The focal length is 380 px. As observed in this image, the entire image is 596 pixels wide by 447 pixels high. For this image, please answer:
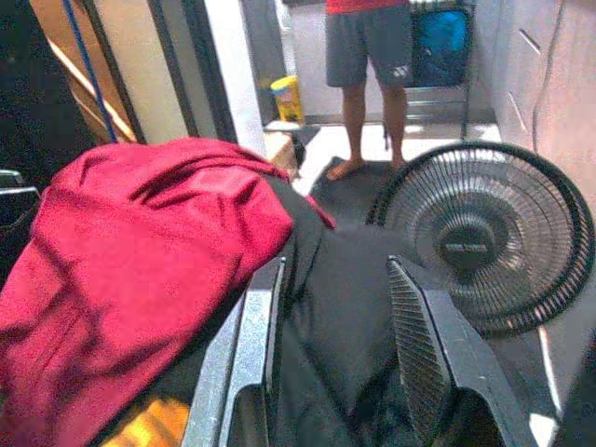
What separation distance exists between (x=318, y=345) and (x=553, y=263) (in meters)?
0.51

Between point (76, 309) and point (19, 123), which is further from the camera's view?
point (19, 123)

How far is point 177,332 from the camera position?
0.668ft

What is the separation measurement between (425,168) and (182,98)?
2.688 ft

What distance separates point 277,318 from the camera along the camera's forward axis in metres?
0.08

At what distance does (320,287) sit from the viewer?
10.00 inches

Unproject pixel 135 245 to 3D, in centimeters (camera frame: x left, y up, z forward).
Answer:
(10.0, -1.7, 23.5)

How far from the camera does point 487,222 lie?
1.939 ft

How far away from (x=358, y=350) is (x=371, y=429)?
42mm

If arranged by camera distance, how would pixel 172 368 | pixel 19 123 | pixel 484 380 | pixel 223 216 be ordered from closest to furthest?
pixel 484 380 < pixel 172 368 < pixel 223 216 < pixel 19 123

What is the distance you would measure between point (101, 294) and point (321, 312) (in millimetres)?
130

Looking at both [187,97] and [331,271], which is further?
[187,97]

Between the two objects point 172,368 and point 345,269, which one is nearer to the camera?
point 172,368

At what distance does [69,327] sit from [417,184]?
0.53 meters

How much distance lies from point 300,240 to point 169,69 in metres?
1.02

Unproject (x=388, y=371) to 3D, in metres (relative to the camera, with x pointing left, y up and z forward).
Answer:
(-0.052, -0.088, 0.216)

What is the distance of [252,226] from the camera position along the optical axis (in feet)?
0.89

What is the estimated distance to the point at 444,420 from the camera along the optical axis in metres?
0.07

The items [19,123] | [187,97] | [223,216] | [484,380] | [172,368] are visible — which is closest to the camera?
[484,380]

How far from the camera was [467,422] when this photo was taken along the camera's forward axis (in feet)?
0.23

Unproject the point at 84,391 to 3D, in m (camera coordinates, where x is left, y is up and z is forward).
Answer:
(0.112, -0.092, 0.199)

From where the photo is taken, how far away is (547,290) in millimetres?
578

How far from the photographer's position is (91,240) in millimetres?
240
